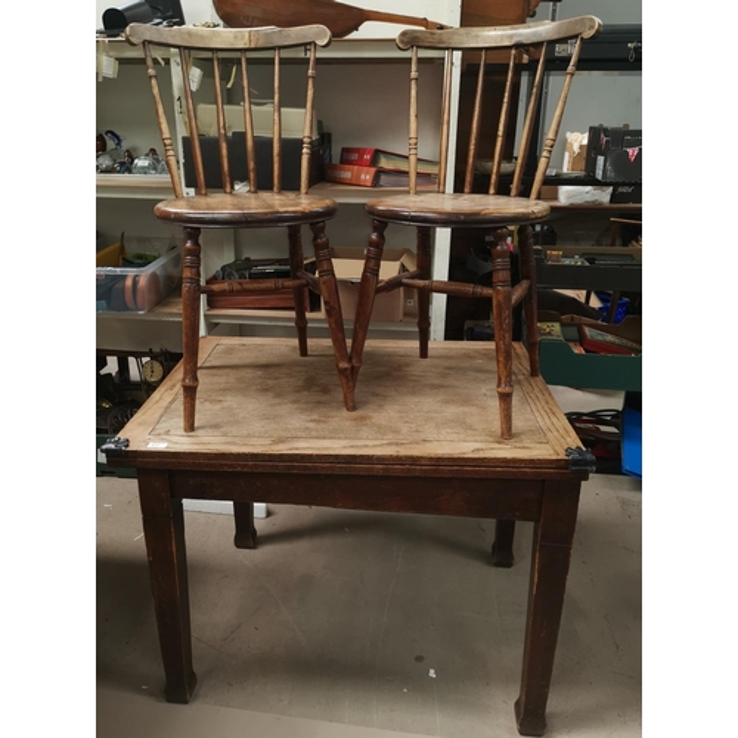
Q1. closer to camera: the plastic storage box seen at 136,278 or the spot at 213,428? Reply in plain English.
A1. In the depth comparison of the plastic storage box seen at 136,278 and the spot at 213,428, the closer one is the spot at 213,428.

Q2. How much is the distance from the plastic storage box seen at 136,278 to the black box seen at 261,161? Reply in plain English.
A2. distance from the plastic storage box seen at 136,278 to the black box seen at 261,161 is roughly 0.49 metres

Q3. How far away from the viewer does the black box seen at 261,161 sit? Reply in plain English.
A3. Measured from the camera, the black box seen at 261,161 is 2.64 metres away.

